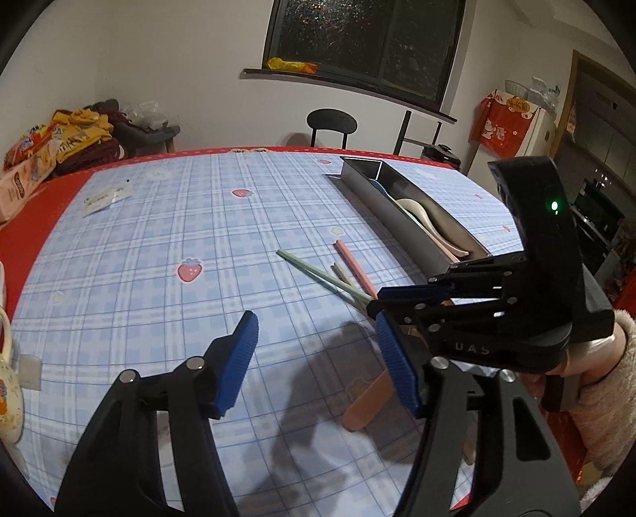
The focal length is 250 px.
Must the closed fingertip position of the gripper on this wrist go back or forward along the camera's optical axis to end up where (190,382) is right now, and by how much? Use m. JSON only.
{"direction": "back", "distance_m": 0.068}

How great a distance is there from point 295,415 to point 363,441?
0.048 metres

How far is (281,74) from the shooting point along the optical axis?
92.8 cm

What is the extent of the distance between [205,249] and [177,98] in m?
1.072

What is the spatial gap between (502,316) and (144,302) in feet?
0.833

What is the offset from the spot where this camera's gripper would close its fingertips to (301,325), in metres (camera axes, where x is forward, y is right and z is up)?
(0.055, -0.012, -0.020)

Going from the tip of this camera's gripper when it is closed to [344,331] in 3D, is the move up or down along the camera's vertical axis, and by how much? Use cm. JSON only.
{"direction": "down", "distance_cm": 2.6}

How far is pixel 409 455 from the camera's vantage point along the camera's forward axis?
0.114 m

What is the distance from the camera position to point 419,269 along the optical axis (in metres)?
0.266

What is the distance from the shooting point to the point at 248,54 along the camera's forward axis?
820 mm

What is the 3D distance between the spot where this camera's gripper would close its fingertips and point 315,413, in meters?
0.067

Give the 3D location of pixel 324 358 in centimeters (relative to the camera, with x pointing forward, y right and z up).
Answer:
(16.7, 0.5, -7.5)

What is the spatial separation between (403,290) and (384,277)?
0.064 meters

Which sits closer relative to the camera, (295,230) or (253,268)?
(253,268)

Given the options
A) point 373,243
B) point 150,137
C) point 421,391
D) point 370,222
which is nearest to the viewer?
point 421,391

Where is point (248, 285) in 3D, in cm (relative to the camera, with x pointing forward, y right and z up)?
(20.6, -6.1, -2.6)

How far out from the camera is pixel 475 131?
1.568 meters

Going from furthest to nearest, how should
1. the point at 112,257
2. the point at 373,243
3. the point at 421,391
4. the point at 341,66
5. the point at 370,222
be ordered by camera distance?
the point at 341,66 → the point at 370,222 → the point at 373,243 → the point at 112,257 → the point at 421,391

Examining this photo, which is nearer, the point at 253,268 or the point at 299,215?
the point at 253,268

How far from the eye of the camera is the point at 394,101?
1256 millimetres

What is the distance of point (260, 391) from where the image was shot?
13.9cm

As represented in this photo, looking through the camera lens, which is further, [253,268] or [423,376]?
[253,268]

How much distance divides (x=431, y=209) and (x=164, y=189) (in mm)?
401

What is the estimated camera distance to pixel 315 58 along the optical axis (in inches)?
40.23

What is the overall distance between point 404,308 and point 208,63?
1232mm

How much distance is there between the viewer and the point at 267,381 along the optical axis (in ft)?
0.479

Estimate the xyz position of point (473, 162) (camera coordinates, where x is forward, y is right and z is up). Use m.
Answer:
(1.653, 1.309, 0.781)
